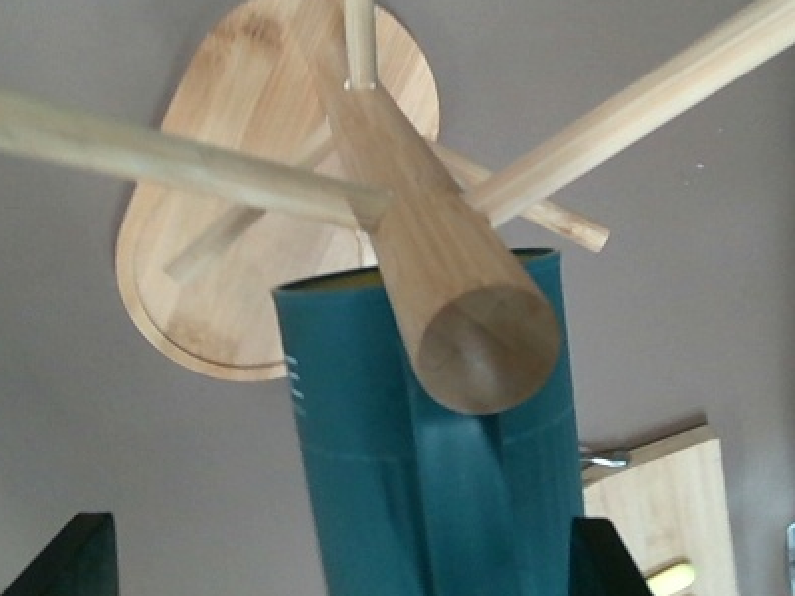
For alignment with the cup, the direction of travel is right.
